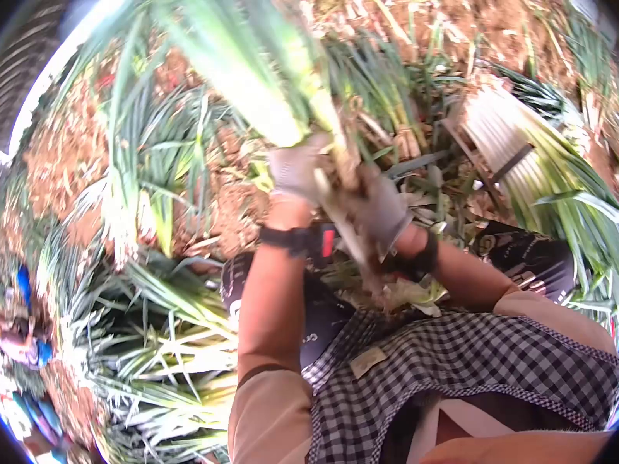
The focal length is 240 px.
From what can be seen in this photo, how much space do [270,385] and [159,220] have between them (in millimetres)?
924

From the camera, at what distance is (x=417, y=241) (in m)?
0.305

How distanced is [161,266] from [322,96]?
2.899ft

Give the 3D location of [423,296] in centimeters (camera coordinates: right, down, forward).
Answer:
(22.6, 12.9, 42.0)

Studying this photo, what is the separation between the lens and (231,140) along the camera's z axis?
994mm

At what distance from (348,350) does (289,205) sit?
0.882ft

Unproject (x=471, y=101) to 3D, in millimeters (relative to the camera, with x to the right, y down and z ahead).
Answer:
(493, -399, 518)

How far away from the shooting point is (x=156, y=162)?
2.931 feet

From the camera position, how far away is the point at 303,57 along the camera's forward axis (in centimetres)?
32.5

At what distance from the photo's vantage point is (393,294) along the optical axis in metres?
0.443

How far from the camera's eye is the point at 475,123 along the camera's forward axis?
0.553 m

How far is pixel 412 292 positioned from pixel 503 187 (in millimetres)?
496

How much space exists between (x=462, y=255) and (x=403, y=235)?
9.8 centimetres

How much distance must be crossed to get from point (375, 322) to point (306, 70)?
0.460m

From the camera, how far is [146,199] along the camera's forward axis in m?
0.872

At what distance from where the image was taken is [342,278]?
654mm

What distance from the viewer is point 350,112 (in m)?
0.767

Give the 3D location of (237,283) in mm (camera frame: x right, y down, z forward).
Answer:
(-109, 78, 342)
